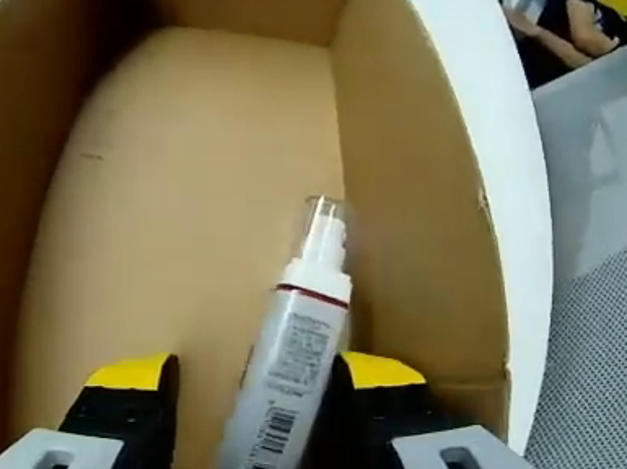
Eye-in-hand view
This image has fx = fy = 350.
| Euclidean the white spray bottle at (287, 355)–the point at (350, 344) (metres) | 0.052 |
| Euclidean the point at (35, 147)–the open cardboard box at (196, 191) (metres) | 0.082 |
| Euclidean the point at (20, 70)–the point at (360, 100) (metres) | 0.160 |
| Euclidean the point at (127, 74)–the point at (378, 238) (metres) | 0.166 |
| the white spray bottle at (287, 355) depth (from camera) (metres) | 0.105 |
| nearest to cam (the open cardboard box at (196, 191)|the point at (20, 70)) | point at (20, 70) |
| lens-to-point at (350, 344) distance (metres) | 0.149 |
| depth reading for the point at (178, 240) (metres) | 0.142 |
